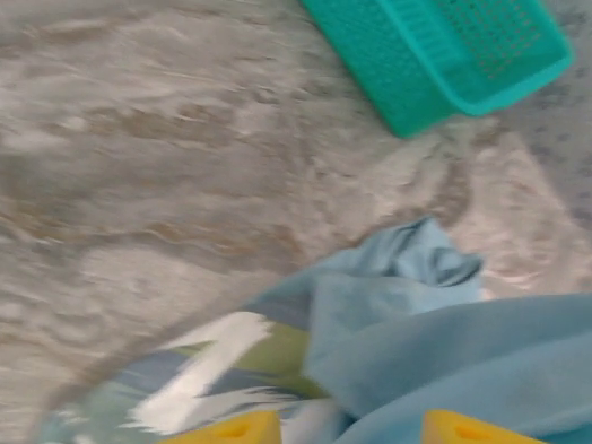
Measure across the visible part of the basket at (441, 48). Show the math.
True size ≈ 24.9 cm
Edge pixels: (347, 67), (566, 67)
Apparent size = 566 − 347 = 219 px
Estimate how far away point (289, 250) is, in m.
0.380
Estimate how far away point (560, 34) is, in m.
0.520
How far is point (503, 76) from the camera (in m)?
0.565
